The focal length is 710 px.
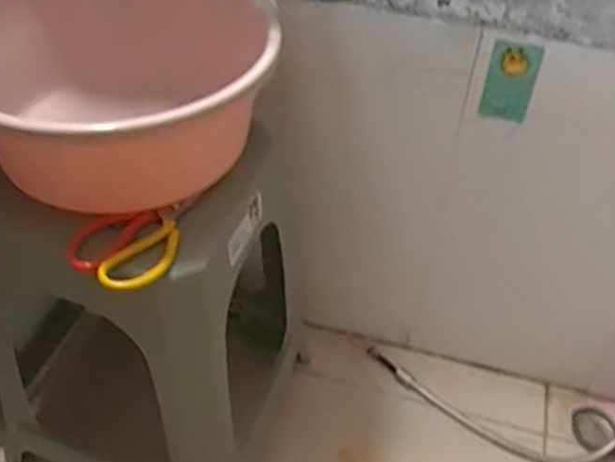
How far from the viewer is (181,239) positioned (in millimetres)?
743

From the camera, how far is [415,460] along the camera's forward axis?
1.13 metres

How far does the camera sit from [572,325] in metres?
1.17

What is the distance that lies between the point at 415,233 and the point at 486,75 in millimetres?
304

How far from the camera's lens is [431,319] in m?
1.22

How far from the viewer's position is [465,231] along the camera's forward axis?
1.09m

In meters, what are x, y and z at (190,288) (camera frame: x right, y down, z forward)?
(-0.133, 0.066, 0.808)

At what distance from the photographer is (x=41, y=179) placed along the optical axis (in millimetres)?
747

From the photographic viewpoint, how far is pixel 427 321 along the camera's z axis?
121.7 centimetres

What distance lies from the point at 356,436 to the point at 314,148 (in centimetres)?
48.0

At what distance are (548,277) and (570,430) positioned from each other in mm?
260

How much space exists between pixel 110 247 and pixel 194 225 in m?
0.09

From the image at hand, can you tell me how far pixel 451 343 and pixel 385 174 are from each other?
0.39 meters

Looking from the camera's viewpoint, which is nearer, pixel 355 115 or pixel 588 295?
pixel 355 115

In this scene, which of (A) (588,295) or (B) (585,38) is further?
(A) (588,295)

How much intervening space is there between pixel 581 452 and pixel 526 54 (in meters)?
0.66

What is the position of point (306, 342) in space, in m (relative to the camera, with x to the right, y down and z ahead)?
(-0.002, 0.193, 1.231)

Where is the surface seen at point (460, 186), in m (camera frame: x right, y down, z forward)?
(0.220, -0.064, 1.022)

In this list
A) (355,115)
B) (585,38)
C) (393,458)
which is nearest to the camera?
(585,38)

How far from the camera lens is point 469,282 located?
1.16 metres

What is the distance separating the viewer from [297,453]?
1078 millimetres

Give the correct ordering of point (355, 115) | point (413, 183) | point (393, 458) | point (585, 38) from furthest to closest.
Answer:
point (393, 458) > point (413, 183) > point (355, 115) > point (585, 38)

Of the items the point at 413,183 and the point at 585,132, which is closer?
the point at 585,132
